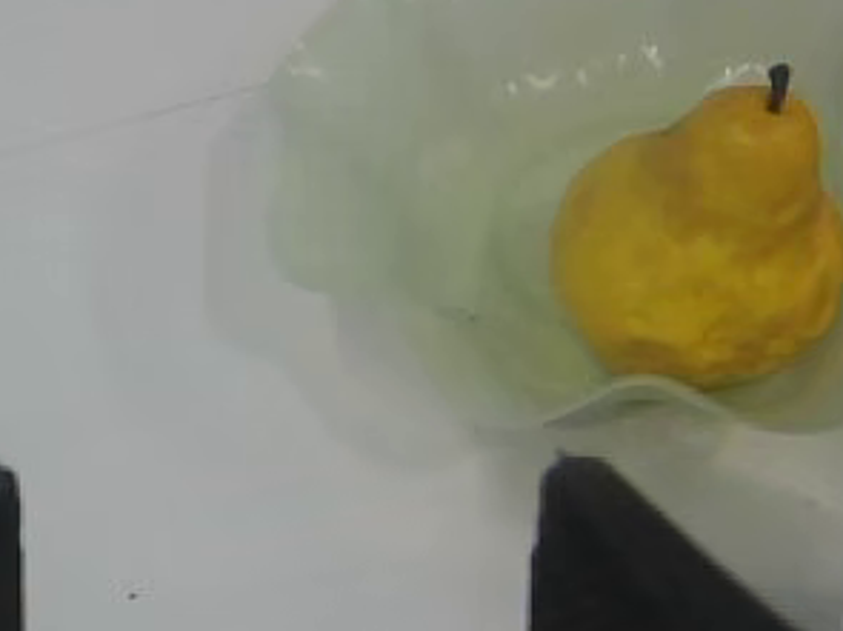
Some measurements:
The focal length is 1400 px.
1. How much distance separates the camera from the pale green plate at pixel 415,124?
(a) 162.1 cm
(b) 307.4 cm
(c) 45.1 cm
(d) 85.5 cm
c
2. need width of the pear at pixel 704,238
(a) 7.2 cm
(b) 71.8 cm
(c) 33.3 cm
(d) 15.5 cm
a
3. Taking depth into account, what's the distance between the pale green plate at pixel 415,124 and the pear at pixel 704,238?
(a) 12.7 cm
(b) 78.6 cm
(c) 23.3 cm
(d) 42.7 cm
a
4. What is the depth value of the pear at pixel 704,238?
(a) 34.3 cm
(b) 65.5 cm
a
